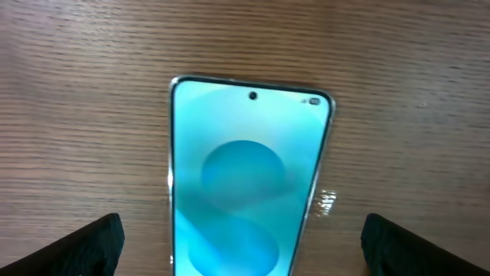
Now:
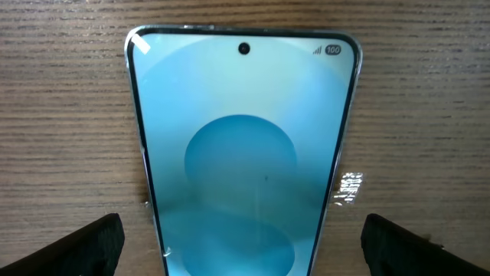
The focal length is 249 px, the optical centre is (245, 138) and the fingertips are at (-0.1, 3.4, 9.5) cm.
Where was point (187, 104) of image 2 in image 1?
[208, 131]
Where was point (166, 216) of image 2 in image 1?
[181, 215]
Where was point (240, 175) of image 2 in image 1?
[241, 185]
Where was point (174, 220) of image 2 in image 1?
[187, 218]
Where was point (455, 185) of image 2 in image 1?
[406, 206]
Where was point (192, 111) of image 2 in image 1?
[212, 135]
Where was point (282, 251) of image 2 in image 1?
[269, 249]
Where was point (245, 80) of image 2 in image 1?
[251, 117]
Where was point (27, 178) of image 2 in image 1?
[75, 175]
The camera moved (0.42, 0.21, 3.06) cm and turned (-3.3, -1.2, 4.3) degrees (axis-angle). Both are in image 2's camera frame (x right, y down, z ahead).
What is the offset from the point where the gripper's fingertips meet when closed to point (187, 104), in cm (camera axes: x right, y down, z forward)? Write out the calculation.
Match in image 1: (208, 131)
Lens distortion: small
With the camera's turn undone = (208, 131) rotated by (3.3, 1.2, -4.3) degrees = (212, 119)
Disparity in x = 212 - 187 = 25 px
Pixels from centre = 212 - 245 = -33 px
Depth = (focal length * move right - pixels from centre * move ahead) / disparity = (249 * 0.42 - (-33) * 3.06) / 25 = (104.58 - (-100.98)) / 25 = 205.56 / 25 = 8.2 cm
Right of the camera = (x - centre x) * depth / focal length = (187 - 245) * 8.2 / 249 = -1.9 cm
Down from the camera = (y - centre y) * depth / focal length = (104 - 138) * 8.2 / 249 = -1.1 cm
Offset = (right, down, depth) - fingertips = (-1.9, -1.1, 8.2) - (-0.1, 3.4, 9.5) = (-1.8, -4.5, -1.3) cm
Would the fingertips close on that exact spot? no
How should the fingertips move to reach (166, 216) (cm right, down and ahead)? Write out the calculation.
Match in image 1: (181, 215)
Lens distortion: small
With the camera's turn undone = (181, 215) rotated by (3.3, 1.2, -4.3) degrees = (193, 203)
Disparity in x = 193 - 166 = 27 px
Pixels from centre = 193 - 245 = -52 px
Depth = (focal length * move right - pixels from centre * move ahead) / disparity = (249 * 0.42 - (-52) * 3.06) / 27 = (104.58 - (-159.12)) / 27 = 263.7 / 27 = 9.8 cm
Right of the camera = (x - centre x) * depth / focal length = (166 - 245) * 9.8 / 249 = -3.1 cm
Down from the camera = (y - centre y) * depth / focal length = (216 - 138) * 9.8 / 249 = 3.1 cm
Offset = (right, down, depth) - fingertips = (-3.1, 3.1, 9.8) - (-0.1, 3.4, 9.5) = (-3.0, -0.3, 0.3) cm
Would the fingertips close on that exact spot? maybe
